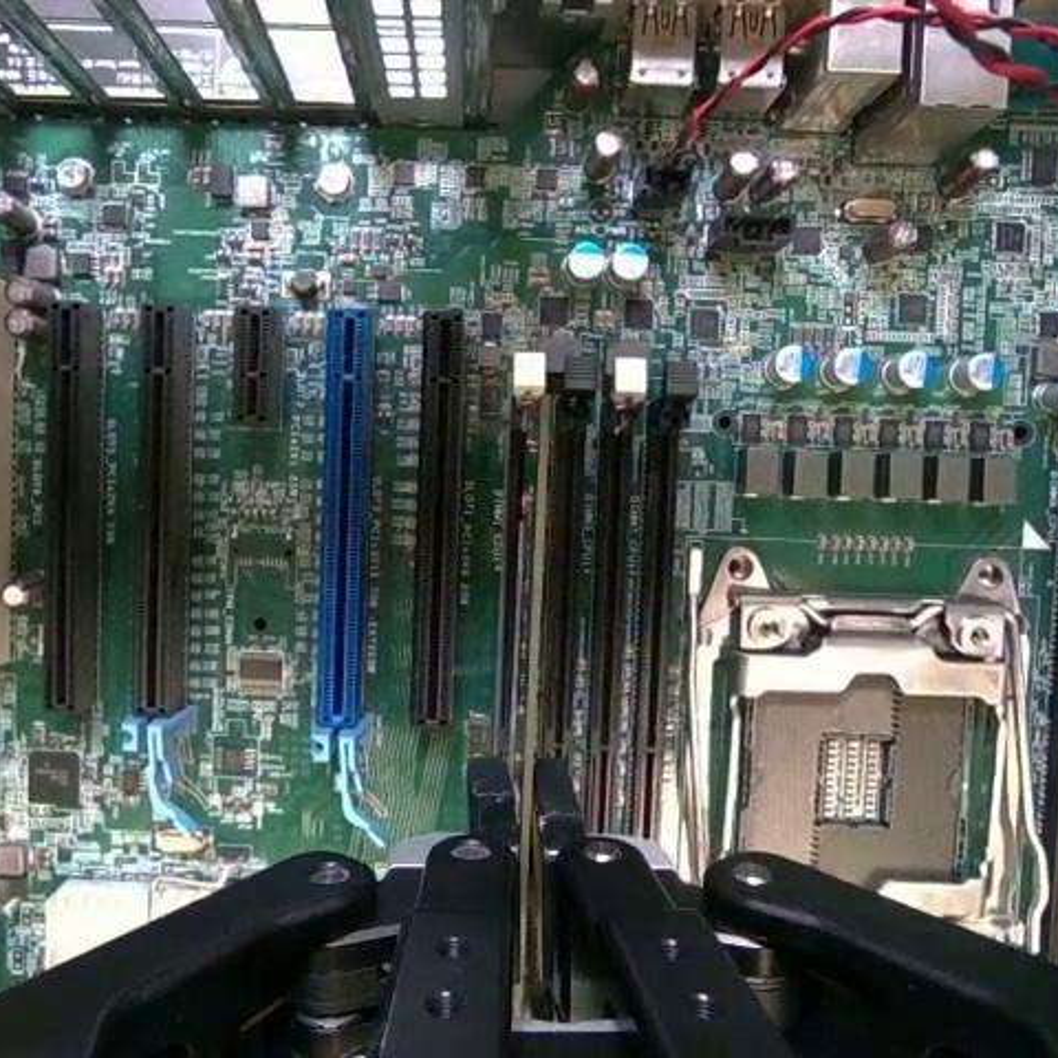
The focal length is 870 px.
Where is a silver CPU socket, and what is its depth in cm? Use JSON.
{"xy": [856, 750], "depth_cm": 19.3}
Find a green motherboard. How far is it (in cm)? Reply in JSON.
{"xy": [252, 441], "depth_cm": 19.6}
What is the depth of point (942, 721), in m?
0.192
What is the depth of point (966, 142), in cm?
18.7
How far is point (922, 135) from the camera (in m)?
0.175
